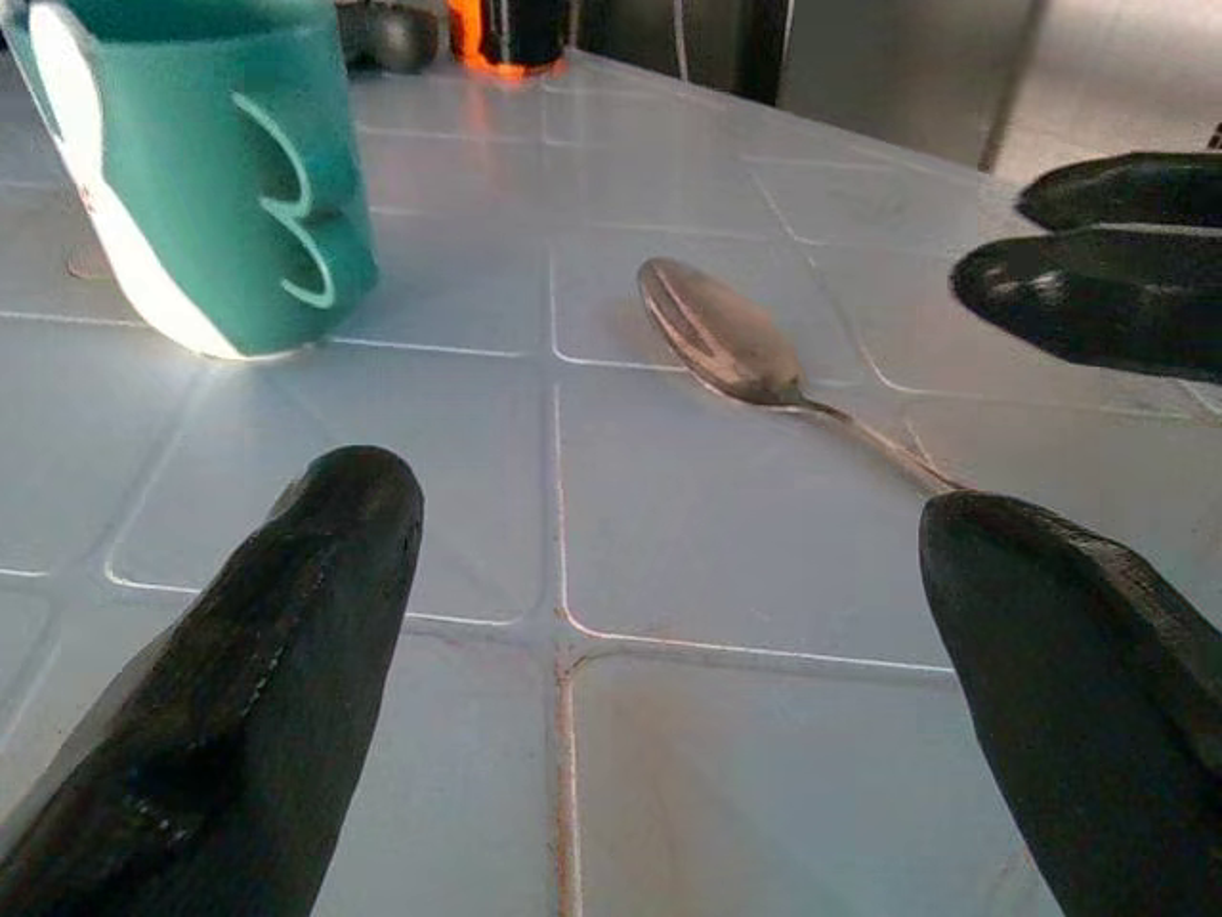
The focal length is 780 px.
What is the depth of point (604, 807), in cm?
14.2
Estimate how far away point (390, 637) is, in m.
0.091
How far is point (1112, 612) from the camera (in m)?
0.068
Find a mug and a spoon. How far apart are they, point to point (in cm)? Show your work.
Mug: at (212, 174), depth ≈ 19.3 cm
Spoon: at (745, 354), depth ≈ 23.6 cm
Difference across the image ≈ 14.6 cm
Depth difference = 23.6 - 19.3 = 4.3 cm
Distance = √(difference across the image² + depth difference²) = √(14.6² + 4.3²) = 15.2 cm
